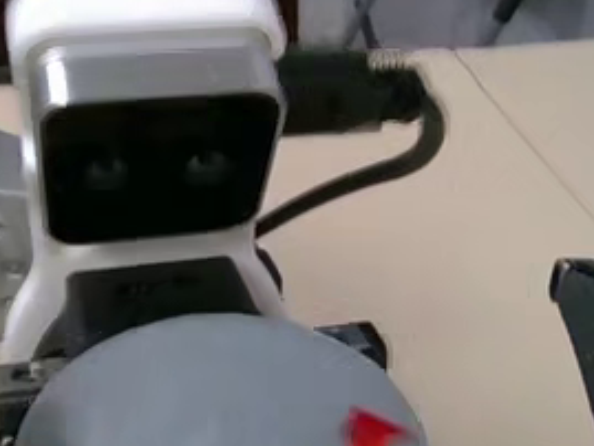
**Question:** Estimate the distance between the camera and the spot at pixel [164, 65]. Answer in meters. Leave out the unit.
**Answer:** 0.137

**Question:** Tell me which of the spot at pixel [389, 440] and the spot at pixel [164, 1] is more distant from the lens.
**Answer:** spot at pixel [164, 1]

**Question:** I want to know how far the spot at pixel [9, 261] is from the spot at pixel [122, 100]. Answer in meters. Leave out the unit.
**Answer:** 0.128

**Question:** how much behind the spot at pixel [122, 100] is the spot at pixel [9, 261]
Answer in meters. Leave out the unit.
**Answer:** 0.111

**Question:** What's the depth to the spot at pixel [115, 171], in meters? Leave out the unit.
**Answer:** 0.145

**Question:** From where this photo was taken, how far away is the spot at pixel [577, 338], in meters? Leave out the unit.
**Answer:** 0.101

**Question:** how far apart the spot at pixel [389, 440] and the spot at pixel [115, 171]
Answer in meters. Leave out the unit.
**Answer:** 0.073

